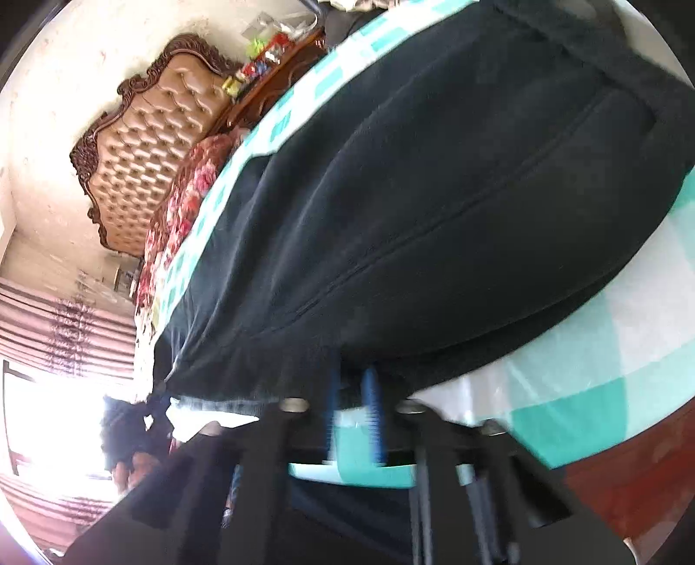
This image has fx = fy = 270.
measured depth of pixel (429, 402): 12.8 cm
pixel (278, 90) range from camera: 85.1 cm
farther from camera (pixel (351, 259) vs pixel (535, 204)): pixel (351, 259)
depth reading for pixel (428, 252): 11.3 cm
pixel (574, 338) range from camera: 8.7 cm
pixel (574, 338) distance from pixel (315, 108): 37.5 cm
